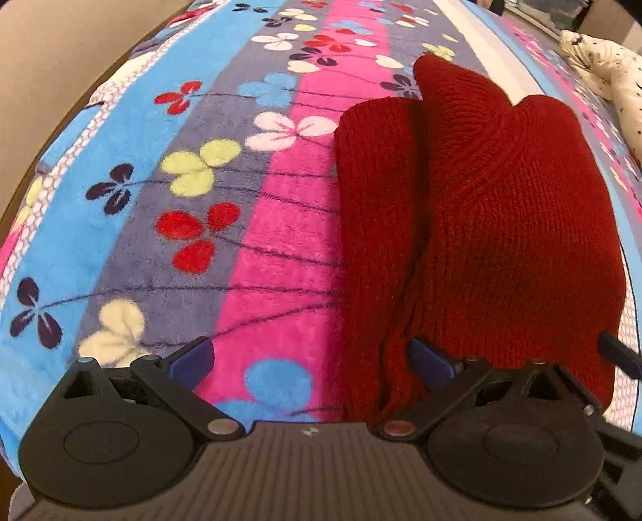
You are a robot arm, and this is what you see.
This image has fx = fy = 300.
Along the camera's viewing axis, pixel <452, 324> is 5.8 in out.
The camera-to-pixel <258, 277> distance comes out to 7.7 in.
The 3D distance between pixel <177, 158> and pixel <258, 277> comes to 5.3 in.
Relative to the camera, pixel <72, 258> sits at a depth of 7.1 in.
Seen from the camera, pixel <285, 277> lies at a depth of 7.8 in.
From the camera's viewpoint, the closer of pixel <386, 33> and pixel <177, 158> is pixel <177, 158>.
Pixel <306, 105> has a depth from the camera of 10.9 in.
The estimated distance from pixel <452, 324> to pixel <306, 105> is 9.8 in.
